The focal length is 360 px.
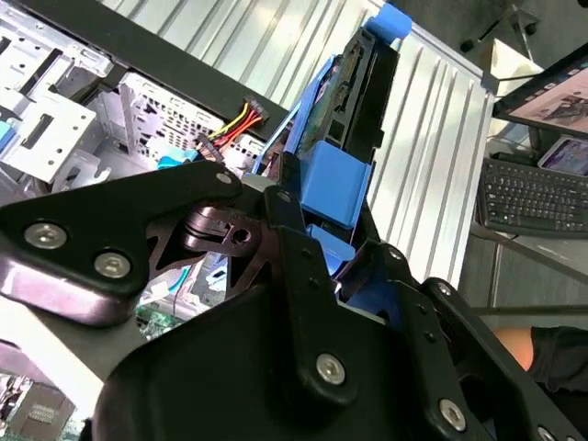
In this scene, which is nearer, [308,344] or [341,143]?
[308,344]

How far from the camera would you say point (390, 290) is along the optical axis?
105 mm

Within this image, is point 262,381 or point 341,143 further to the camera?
point 341,143

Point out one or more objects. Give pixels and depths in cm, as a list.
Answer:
- disk (356, 101): 17.2 cm

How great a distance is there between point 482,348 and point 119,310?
9.2cm

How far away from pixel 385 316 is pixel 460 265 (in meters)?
0.514

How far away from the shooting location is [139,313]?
36.8 cm

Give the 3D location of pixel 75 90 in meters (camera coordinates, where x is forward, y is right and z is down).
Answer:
(0.274, -0.166, -0.098)

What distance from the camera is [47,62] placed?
25.9 cm

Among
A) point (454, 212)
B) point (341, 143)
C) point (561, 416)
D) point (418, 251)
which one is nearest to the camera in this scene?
point (561, 416)

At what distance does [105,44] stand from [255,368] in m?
0.285

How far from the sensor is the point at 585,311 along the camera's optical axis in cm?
115.6

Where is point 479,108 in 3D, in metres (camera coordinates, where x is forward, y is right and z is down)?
(0.655, 0.338, -0.200)

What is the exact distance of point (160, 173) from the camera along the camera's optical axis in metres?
0.100

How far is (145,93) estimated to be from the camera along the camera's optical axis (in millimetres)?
276

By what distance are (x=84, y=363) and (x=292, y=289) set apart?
0.041 metres

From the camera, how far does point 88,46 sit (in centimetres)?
26.6

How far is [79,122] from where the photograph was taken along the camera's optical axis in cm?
25.8
